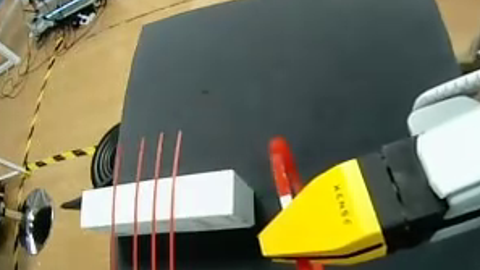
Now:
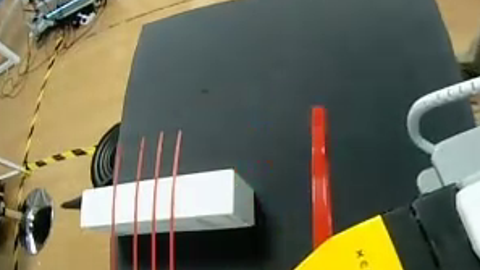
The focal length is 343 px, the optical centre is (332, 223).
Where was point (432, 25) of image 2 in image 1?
[431, 25]
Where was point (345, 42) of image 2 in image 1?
[344, 43]
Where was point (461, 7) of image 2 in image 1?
[461, 7]
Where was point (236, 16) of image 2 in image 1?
[236, 17]
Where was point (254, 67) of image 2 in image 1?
[254, 67]
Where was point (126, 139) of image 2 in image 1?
[126, 140]
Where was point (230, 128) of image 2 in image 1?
[230, 129]
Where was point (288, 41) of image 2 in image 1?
[288, 41]
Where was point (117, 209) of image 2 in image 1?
[117, 209]
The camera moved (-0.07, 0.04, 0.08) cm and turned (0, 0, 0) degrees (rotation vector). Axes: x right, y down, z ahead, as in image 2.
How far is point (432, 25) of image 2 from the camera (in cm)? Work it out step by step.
In image 1: (431, 25)
Lens distortion: too large to triangulate
Estimated depth ≈ 60.6 cm
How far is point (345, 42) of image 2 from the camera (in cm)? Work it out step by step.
In image 1: (344, 43)
Lens distortion: too large to triangulate
Estimated depth ≈ 60.3 cm
